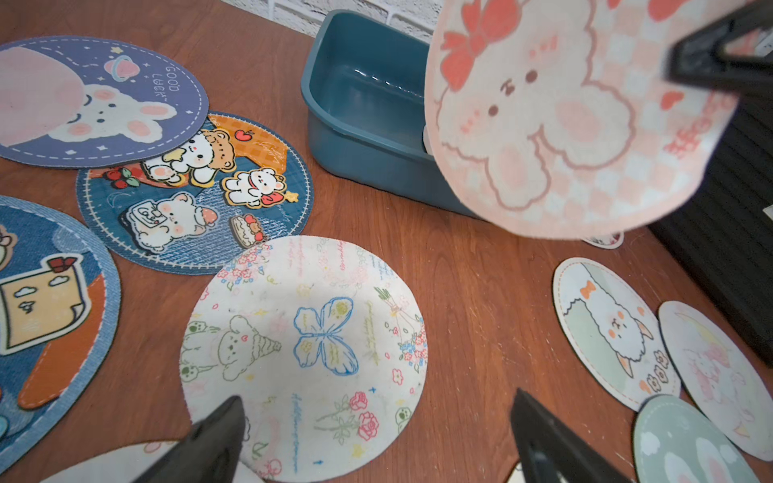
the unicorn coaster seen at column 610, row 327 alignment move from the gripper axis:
Right by 27.3 centimetres; down by 13.7 centimetres.
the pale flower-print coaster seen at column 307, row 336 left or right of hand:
Left.
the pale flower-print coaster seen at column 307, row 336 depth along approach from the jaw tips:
9.4 centimetres.
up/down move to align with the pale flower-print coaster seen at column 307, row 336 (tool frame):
Down by 6.2 centimetres.
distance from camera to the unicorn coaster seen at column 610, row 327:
32.1 centimetres.
